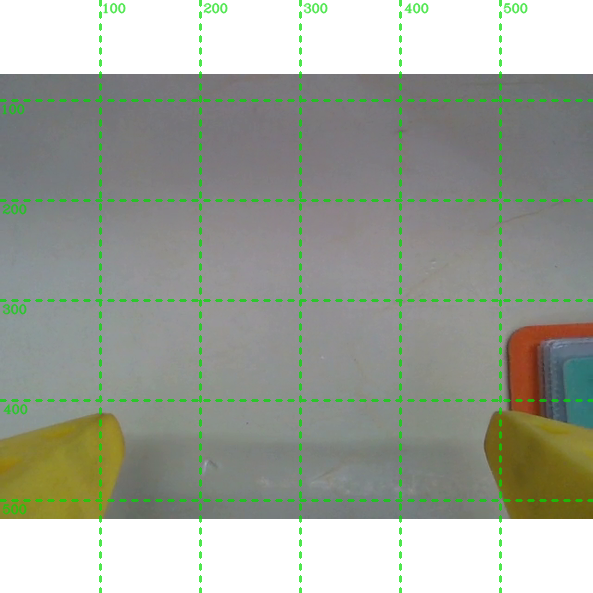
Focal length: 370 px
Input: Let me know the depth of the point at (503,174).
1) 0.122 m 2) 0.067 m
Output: 1)
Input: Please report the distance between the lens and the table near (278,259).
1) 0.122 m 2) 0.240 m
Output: 1)
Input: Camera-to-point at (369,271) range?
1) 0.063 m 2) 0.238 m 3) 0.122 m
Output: 3)
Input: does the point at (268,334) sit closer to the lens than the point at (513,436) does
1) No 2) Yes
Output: 1)
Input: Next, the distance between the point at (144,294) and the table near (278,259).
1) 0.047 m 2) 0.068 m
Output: 1)
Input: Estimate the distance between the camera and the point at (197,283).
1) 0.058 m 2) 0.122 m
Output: 2)
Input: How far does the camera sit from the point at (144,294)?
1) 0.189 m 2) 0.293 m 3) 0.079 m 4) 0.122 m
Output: 4)
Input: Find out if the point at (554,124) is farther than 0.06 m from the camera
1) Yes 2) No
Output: 1)
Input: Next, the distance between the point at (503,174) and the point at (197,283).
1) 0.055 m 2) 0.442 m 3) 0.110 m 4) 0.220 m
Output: 3)
